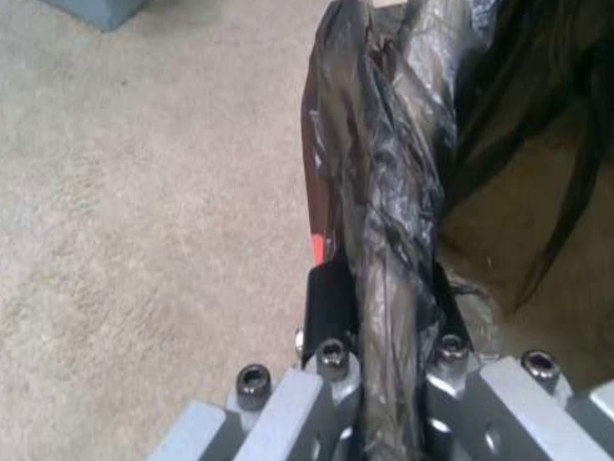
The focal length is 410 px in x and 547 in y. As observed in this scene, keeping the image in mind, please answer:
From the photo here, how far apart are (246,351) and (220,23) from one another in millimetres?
446

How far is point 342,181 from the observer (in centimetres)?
13.0

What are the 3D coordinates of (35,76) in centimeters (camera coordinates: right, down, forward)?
(-35.6, -15.2, 55.7)

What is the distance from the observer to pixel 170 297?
439 millimetres

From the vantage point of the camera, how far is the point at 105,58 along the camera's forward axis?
59.8 centimetres

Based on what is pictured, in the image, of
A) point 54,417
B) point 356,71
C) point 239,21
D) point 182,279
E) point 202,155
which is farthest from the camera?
point 239,21

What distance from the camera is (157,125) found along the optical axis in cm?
55.6

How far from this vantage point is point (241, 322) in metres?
0.437

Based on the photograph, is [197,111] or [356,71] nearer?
[356,71]

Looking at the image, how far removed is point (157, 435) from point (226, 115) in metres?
0.340

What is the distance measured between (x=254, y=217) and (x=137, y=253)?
13.4cm

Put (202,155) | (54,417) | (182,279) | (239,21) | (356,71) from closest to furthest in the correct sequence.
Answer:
(356,71), (54,417), (182,279), (202,155), (239,21)

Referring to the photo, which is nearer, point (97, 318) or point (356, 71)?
point (356, 71)

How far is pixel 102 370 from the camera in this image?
391 mm

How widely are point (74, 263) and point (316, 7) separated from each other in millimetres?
532

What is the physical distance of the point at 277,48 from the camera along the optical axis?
681 millimetres

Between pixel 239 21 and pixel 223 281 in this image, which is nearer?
pixel 223 281

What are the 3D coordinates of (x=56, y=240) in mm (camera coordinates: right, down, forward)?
(-265, 8, 447)

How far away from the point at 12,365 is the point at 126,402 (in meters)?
0.103

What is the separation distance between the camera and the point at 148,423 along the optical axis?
37.5 cm

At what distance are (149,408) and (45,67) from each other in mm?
399

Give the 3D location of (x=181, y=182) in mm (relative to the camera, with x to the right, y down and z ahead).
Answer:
(-154, -44, 517)

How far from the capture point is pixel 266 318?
1.455 ft
